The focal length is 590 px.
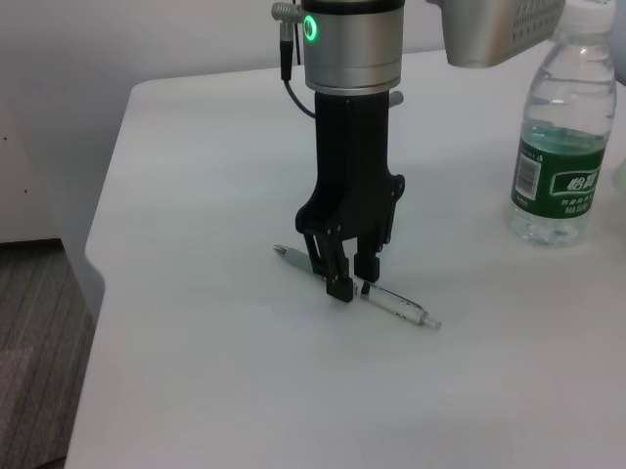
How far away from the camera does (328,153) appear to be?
35.3cm

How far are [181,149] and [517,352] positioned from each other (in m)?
0.410

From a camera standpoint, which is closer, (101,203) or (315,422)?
(315,422)

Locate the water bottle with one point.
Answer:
[562, 147]

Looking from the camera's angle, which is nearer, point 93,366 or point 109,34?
point 93,366

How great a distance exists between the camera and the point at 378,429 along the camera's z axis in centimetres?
33.6

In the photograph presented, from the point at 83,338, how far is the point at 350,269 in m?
1.251

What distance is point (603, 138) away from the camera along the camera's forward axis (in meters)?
0.413

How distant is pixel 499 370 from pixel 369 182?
14.1 centimetres

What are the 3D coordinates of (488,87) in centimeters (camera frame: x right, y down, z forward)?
(20.7, -18.3, 73.2)

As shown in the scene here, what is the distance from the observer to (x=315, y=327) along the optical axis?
0.404m

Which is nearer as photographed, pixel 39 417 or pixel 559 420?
pixel 559 420

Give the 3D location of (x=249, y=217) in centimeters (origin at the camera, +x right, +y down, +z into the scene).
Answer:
(-6.1, -1.7, 52.0)

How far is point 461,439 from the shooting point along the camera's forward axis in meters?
0.328

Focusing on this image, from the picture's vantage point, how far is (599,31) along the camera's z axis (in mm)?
382

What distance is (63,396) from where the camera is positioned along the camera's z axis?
1364 mm

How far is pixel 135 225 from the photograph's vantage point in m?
0.519

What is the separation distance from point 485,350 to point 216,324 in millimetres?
181
